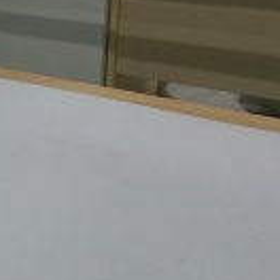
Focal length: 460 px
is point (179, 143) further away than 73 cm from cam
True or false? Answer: false
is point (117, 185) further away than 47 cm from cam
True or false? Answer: false
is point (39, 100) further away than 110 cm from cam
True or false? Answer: false
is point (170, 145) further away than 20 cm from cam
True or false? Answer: true
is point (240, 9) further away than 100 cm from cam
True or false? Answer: true
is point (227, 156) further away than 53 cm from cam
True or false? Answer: false
